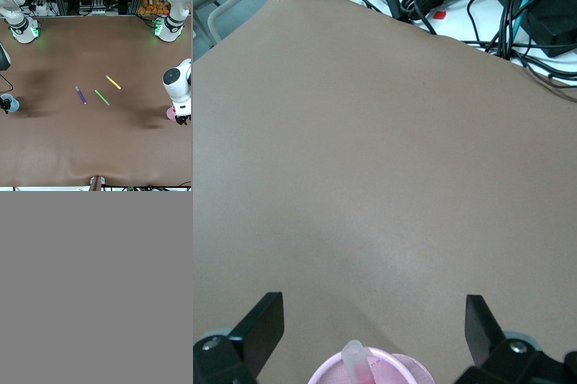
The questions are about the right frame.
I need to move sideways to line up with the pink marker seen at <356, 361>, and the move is 1.5 cm left.
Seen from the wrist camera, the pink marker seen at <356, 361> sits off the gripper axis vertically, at 5.3 cm down.
